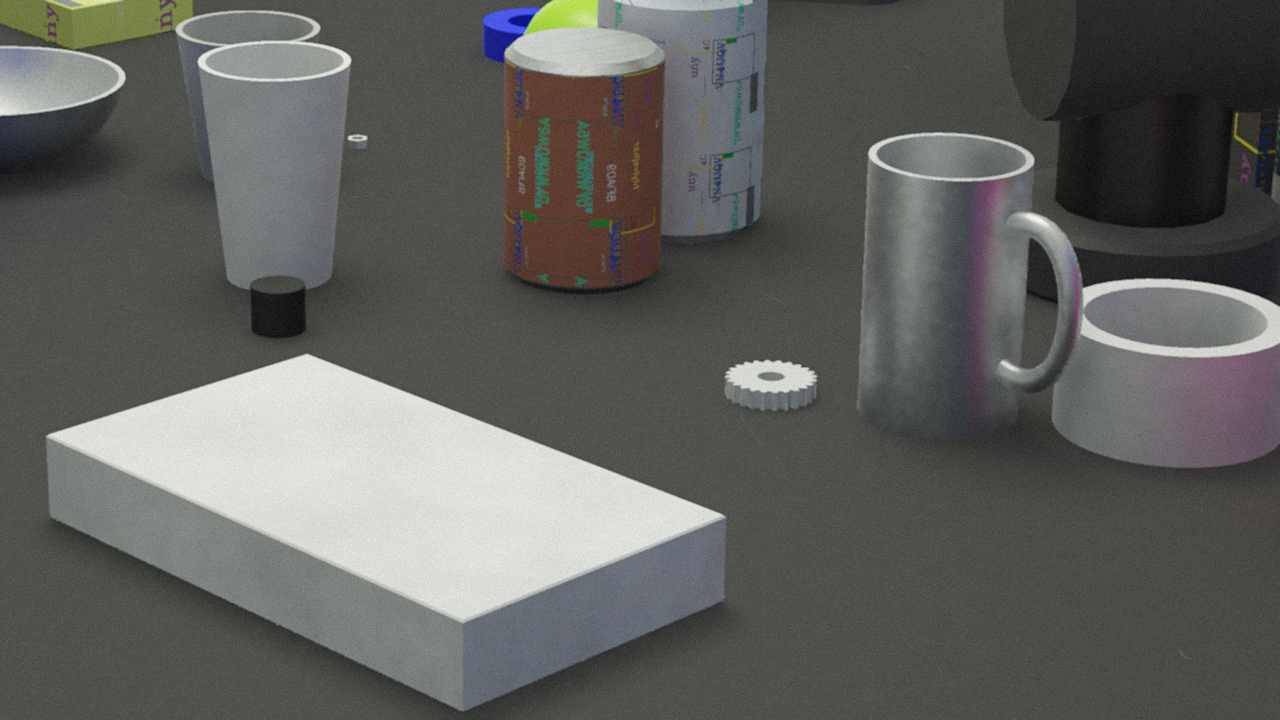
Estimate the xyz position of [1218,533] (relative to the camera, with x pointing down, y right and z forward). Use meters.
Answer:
(0.067, 0.224, 1.259)

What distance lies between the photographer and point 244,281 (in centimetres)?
150.7

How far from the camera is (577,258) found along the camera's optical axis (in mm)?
1499

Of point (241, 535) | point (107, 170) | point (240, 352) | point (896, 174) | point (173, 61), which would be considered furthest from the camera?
point (173, 61)

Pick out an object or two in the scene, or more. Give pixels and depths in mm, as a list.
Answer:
- cup (276, 155): 1474 mm

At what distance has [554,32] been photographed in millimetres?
1524

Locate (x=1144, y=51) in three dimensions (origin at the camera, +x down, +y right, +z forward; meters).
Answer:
(-0.139, 0.227, 1.461)

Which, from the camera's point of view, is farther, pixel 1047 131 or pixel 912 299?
pixel 1047 131

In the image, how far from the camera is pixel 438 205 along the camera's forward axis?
1.633 meters

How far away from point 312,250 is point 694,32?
0.209m

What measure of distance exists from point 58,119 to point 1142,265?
0.549 metres

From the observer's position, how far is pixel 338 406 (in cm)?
127.4

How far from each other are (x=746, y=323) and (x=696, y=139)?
123mm

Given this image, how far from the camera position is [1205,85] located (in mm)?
1481

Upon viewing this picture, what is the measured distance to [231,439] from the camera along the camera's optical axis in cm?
123.9

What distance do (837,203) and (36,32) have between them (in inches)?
21.48

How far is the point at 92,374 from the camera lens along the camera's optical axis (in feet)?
4.592

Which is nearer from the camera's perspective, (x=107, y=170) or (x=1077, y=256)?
(x=1077, y=256)
